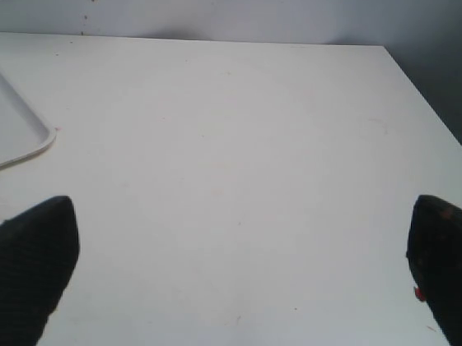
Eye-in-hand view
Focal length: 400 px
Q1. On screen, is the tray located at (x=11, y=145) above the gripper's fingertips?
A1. yes

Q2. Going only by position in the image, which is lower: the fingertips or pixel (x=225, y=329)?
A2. pixel (x=225, y=329)

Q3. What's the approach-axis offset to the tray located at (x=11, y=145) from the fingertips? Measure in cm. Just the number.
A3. 30.2

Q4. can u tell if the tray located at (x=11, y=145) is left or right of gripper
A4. left

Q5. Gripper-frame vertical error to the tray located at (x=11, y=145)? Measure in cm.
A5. down by 9.0

